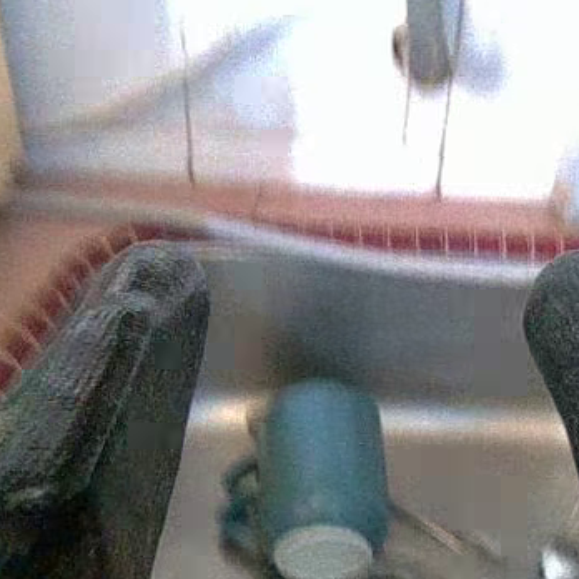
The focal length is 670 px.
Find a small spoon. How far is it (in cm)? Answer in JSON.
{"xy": [551, 571], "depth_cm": 39.9}
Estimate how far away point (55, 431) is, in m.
0.061
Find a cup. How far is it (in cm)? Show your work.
Position in the image: (320, 480)
Edge pixels: (272, 563), (373, 402)
Apparent span = √((373 − 272)² + (563 − 402)²) = 190 px
True span ≈ 11.3 cm
Distance = focal length × true span ÷ apparent span = 670 × 11.3 ÷ 190 = 39.8 cm
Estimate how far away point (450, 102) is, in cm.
47.5
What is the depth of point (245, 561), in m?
0.405
